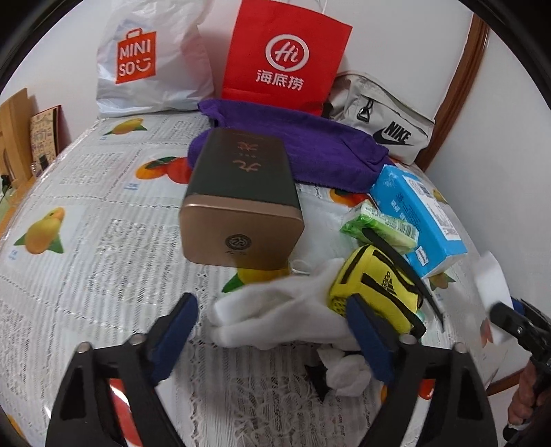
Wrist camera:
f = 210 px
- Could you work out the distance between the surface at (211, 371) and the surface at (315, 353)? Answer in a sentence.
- From the surface at (211, 371) to the surface at (315, 353) it is 75mm.
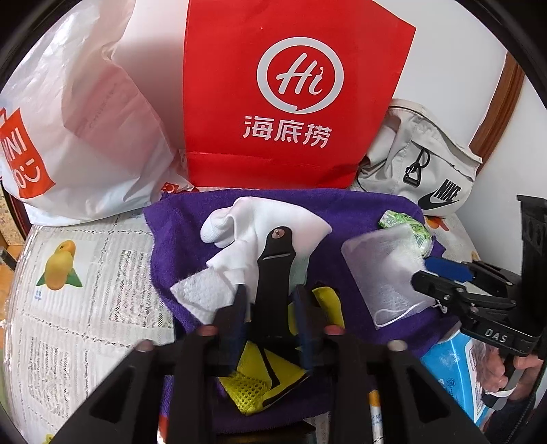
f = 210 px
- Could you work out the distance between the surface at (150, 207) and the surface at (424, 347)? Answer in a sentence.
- From the surface at (150, 207) to the surface at (424, 347) it is 305mm.
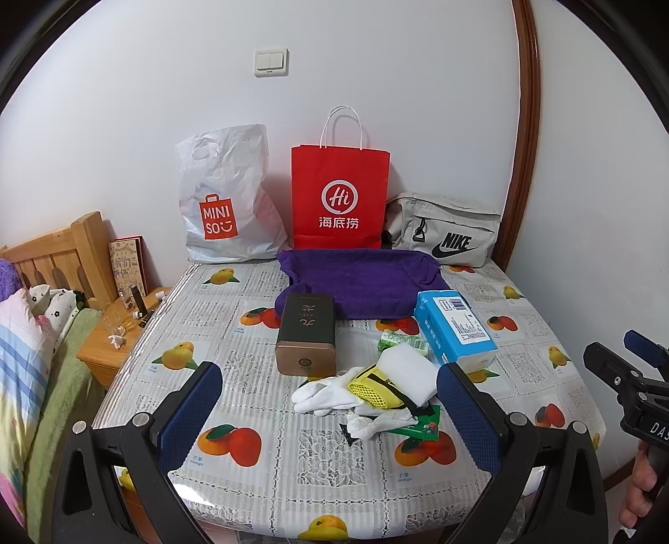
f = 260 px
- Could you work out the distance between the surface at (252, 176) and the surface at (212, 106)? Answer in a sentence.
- From the surface at (252, 176) to the surface at (212, 106) it is 314mm.
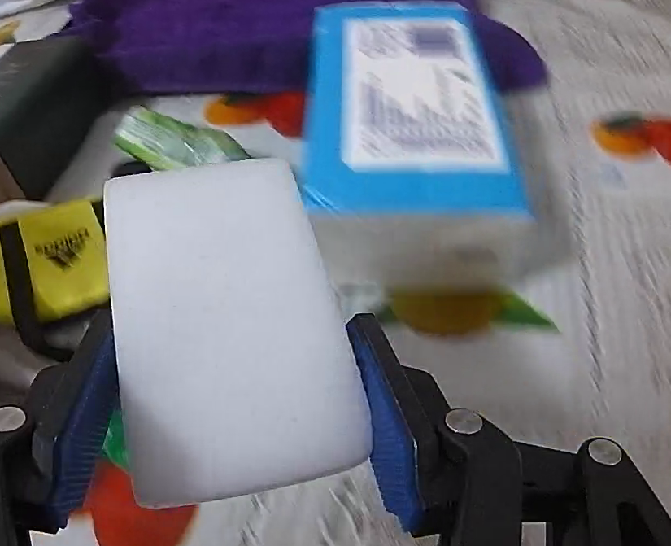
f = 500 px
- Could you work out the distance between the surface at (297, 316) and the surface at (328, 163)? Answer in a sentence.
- From the surface at (297, 316) to the surface at (328, 163) it is 97mm.
